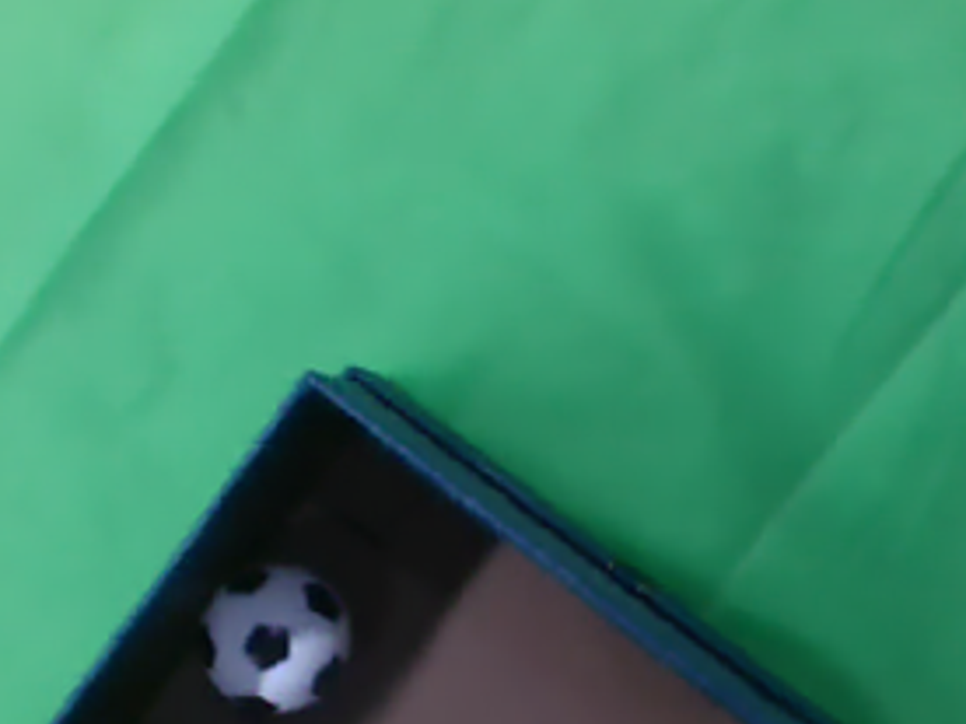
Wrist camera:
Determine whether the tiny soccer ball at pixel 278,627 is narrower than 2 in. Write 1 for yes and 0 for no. 1
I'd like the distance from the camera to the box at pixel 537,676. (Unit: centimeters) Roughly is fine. 39 cm
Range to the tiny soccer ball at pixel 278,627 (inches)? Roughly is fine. 14 in
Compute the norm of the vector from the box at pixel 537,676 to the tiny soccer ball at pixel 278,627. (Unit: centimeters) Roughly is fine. 7 cm
